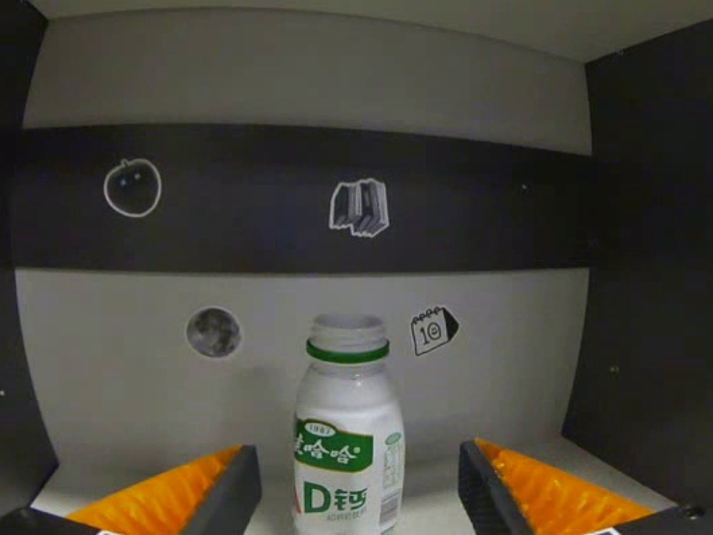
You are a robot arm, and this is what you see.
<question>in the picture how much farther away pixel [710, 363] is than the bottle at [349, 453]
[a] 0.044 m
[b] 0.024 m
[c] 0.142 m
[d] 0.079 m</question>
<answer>[a]</answer>
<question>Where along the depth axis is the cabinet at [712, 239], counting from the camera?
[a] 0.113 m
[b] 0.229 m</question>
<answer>[b]</answer>
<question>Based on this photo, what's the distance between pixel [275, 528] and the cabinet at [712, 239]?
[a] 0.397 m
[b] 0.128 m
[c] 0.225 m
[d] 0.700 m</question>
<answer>[a]</answer>
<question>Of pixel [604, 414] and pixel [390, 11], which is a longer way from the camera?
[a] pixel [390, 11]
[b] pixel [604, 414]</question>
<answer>[b]</answer>
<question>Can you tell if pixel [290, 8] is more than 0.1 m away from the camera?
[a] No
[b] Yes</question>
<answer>[b]</answer>
